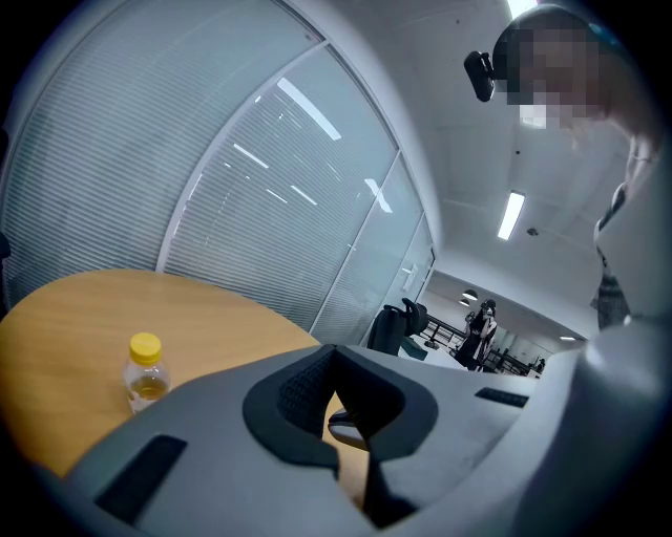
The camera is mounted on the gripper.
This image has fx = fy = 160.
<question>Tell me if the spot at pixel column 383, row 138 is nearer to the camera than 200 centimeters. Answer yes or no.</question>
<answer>Yes</answer>
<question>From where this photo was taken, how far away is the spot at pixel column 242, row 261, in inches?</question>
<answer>About 31 inches</answer>
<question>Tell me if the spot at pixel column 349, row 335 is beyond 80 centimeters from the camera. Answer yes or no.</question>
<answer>Yes</answer>
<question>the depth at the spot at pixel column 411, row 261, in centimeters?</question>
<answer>About 238 centimeters</answer>
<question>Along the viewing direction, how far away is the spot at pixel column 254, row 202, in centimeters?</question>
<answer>About 72 centimeters</answer>
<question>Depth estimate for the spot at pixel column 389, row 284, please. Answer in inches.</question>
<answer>About 82 inches</answer>
